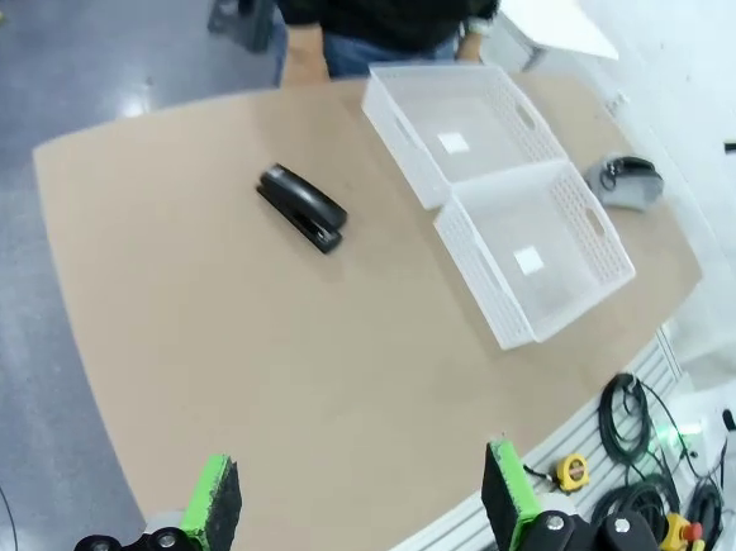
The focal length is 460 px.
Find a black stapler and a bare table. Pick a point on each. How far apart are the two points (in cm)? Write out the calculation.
Black stapler: pixel (302, 209), depth ≈ 50.4 cm
Bare table: pixel (243, 367), depth ≈ 46.5 cm
Difference across the image ≈ 18.5 cm
Depth difference = 50.4 - 46.5 = 3.9 cm
Total distance = √(difference across the image² + depth difference²) = √(18.5² + 3.9²) = 18.9 cm
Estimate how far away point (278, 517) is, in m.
0.427
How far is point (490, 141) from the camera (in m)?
0.697
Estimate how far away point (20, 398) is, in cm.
114.5
